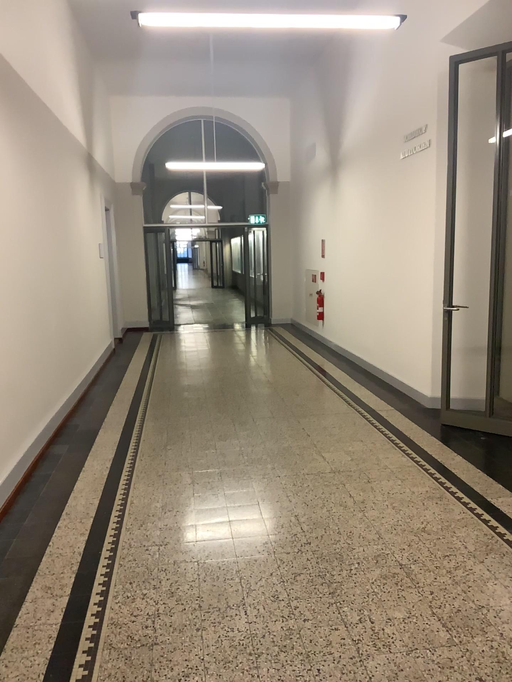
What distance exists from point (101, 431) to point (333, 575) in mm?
2787

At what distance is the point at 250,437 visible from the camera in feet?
15.7

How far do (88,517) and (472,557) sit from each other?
216 cm

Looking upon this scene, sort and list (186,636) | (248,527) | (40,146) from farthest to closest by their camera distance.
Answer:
(40,146) → (248,527) → (186,636)

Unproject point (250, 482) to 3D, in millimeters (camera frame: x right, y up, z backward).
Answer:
(-29, -1012, -3869)

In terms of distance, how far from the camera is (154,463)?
4.22 meters

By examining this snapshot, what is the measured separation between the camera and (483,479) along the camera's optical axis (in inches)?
148

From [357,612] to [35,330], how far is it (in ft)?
10.4

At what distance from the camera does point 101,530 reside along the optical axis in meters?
3.24

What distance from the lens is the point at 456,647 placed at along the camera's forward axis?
2248mm

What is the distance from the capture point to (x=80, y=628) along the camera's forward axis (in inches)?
94.5

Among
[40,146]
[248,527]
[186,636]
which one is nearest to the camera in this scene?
[186,636]

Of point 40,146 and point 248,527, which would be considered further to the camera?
point 40,146

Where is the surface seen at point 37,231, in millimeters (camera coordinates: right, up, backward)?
(-1765, 826, -4617)

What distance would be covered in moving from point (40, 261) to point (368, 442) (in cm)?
305

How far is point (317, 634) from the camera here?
7.66 feet

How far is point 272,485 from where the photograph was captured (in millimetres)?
3816

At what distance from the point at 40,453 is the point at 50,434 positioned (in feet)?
1.31

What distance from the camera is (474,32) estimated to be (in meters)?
4.63

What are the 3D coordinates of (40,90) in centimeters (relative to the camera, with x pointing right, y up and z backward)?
(-181, 204, -478)

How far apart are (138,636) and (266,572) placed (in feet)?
2.27
